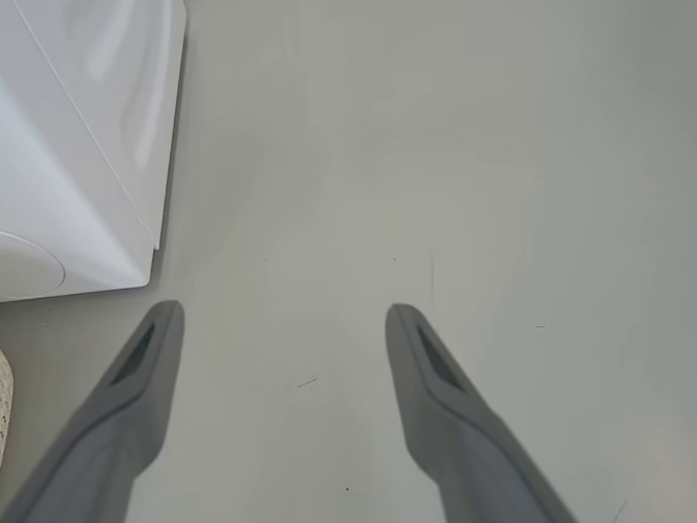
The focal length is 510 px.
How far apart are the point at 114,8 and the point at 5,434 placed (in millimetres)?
329

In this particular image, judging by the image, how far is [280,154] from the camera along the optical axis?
0.47 meters

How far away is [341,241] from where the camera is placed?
0.42 meters

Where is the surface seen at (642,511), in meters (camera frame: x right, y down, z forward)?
(0.162, 0.139, 0.313)

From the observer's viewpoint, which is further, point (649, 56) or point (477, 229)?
point (649, 56)

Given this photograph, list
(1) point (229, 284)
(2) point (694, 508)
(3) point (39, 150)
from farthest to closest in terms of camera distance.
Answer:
(1) point (229, 284)
(2) point (694, 508)
(3) point (39, 150)

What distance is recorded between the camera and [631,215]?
41.0cm

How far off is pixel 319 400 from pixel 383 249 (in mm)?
127

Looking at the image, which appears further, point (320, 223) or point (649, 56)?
point (649, 56)

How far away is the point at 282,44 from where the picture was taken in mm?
550

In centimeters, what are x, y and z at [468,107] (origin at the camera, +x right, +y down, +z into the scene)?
(10.8, -14.0, 48.0)

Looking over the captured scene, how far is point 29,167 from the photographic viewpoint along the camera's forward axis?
26.2 centimetres

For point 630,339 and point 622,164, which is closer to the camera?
point 630,339

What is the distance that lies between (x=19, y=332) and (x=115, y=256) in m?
0.13

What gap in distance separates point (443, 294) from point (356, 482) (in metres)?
0.14

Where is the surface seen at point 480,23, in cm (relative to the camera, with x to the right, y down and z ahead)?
(13.6, -24.6, 53.8)

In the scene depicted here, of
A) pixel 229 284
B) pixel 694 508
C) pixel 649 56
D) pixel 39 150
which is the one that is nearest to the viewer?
pixel 39 150

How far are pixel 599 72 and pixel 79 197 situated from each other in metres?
0.46

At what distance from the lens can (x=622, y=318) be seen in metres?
0.37

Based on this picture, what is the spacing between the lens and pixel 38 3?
25.2 centimetres

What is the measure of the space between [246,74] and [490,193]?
28.3cm

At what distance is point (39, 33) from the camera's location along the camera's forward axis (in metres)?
0.25

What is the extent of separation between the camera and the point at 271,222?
0.43 m
